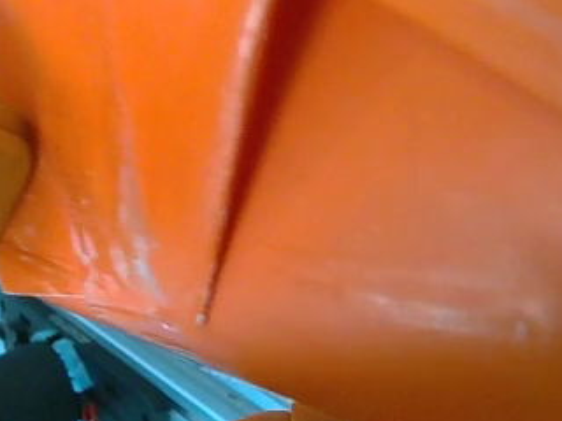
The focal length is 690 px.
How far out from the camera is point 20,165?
0.238 feet

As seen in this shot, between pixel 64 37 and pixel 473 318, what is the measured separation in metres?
0.042

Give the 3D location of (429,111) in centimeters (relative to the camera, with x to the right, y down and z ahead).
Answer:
(0.9, -0.6, 4.0)

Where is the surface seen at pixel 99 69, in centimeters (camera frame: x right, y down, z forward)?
(-1.5, -1.2, 5.8)

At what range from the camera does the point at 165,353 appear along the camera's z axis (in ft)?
1.202

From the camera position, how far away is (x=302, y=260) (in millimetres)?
50

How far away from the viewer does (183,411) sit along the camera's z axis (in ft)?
1.221

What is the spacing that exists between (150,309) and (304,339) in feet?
0.062

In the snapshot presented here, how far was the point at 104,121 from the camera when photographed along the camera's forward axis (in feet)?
0.197

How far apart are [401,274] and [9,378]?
1.357ft

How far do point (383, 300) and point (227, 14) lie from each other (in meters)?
0.021

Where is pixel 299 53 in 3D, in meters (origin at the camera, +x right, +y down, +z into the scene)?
(0.001, -0.010, 0.043)

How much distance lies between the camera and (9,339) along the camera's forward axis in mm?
495

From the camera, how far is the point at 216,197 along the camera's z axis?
52 millimetres

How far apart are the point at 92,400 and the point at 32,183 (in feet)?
1.292

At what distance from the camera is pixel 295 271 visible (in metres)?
0.051

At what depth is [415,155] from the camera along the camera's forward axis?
1.65 inches
